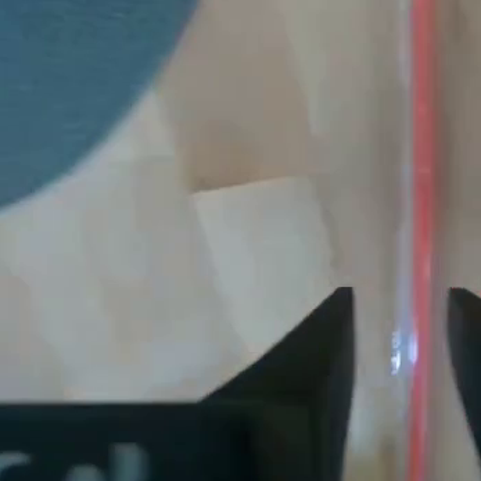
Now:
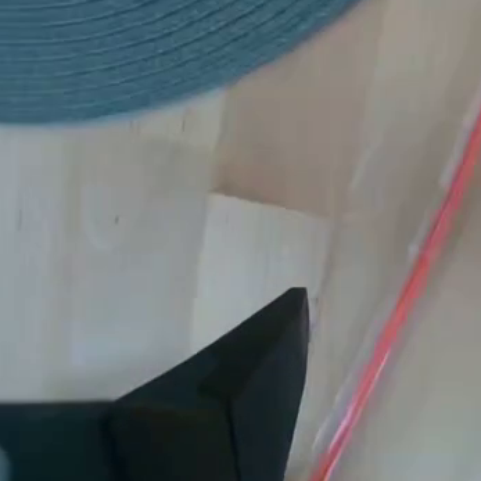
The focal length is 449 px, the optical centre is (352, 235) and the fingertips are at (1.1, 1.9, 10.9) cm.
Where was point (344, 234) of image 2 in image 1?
[330, 180]
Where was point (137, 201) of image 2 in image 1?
[134, 229]
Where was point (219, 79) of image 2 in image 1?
[144, 79]
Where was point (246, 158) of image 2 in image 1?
[206, 147]
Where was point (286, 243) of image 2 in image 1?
[279, 214]
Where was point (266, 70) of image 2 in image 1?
[180, 47]
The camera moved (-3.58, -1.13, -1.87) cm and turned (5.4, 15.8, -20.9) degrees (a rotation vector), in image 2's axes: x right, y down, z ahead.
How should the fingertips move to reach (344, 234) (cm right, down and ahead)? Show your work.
In image 1: (330, 180)
Lens distortion: small
Without the rotation = (330, 180) rotated by (-5.4, -15.8, 20.9) degrees = (219, 193)
Parallax in x = 219 - 344 = -125 px
Pixels from centre = 219 - 352 = -133 px
Depth = (focal length × move right - pixels from centre × move ahead) / parallax = (449 × (-3.58) - (-133) × (-1.87)) / (-125) = (-1607.42 - 248.71) / (-125) = -1856.13 / (-125) = 14.8 cm
Right of the camera = (x - centre x) × depth / focal length = (344 - 352) × 14.8 / 449 = -0.3 cm
Down from the camera = (y - centre y) × depth / focal length = (234 - 235) × 14.8 / 449 = 0.0 cm
Offset = (right, down, depth) - fingertips = (-0.3, 0.0, 14.8) - (1.1, 1.9, 10.9) = (-1.4, -1.9, 3.9) cm
If I closed now, would that point be between the fingertips? no
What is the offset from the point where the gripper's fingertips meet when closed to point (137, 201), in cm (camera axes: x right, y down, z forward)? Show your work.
In image 1: (134, 229)
Lens distortion: small
Without the rotation = (134, 229) rotated by (-5.4, -15.8, 20.9) degrees = (-30, 156)
Parallax in x = -30 - 137 = -167 px
Pixels from centre = -30 - 352 = -382 px
Depth = (focal length × move right - pixels from centre × move ahead) / parallax = (449 × (-3.58) - (-382) × (-1.87)) / (-167) = (-1607.42 - 714.34) / (-167) = -2321.76 / (-167) = 13.9 cm
Right of the camera = (x - centre x) × depth / focal length = (137 - 352) × 13.9 / 449 = -6.7 cm
Down from the camera = (y - centre y) × depth / focal length = (201 - 235) × 13.9 / 449 = -1.1 cm
Offset = (right, down, depth) - fingertips = (-6.7, -1.1, 13.9) - (1.1, 1.9, 10.9) = (-7.8, -3.0, 3.0) cm
If I closed now, would that point be between the fingertips? no
